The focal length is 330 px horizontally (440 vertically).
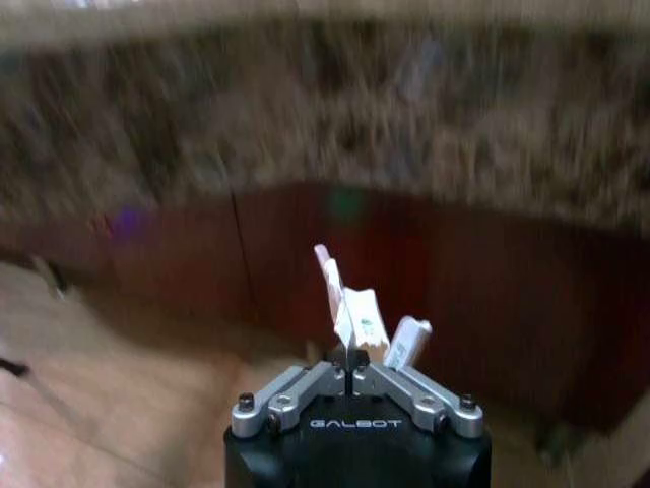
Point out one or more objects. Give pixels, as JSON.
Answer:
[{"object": "white wrapper", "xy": [350, 306]}]

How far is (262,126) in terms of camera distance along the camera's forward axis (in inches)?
17.59

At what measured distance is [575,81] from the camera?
336 millimetres
